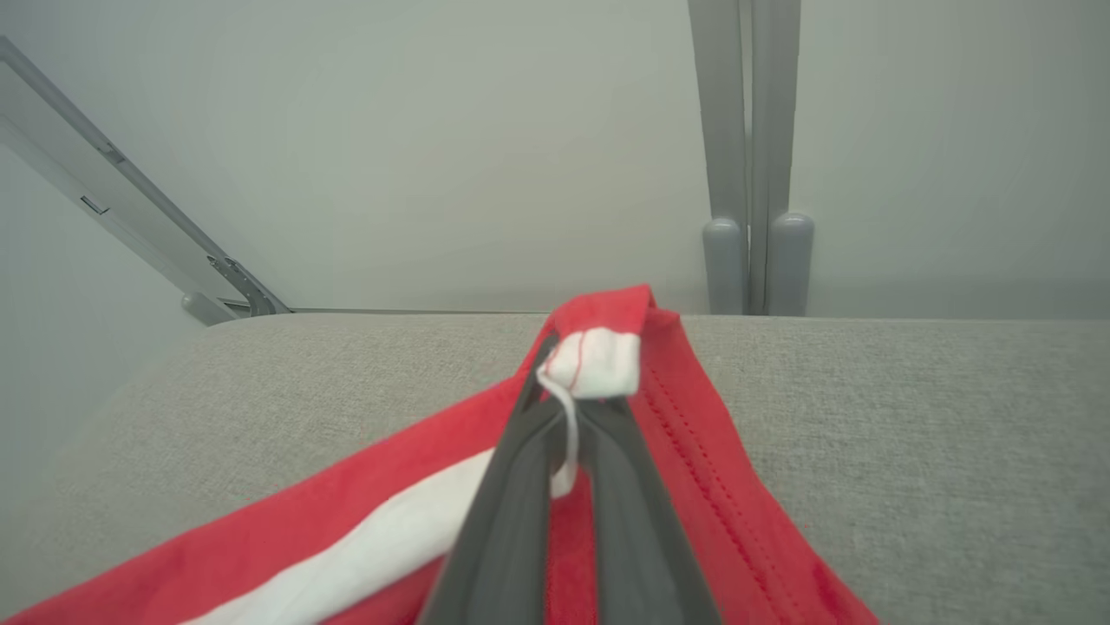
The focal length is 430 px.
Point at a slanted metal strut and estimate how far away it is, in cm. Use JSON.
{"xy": [131, 203], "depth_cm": 74.6}
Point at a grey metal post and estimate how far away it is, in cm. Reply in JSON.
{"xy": [775, 134], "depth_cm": 37.4}
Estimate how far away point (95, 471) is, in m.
0.304
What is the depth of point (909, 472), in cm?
14.2
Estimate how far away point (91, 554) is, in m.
0.240
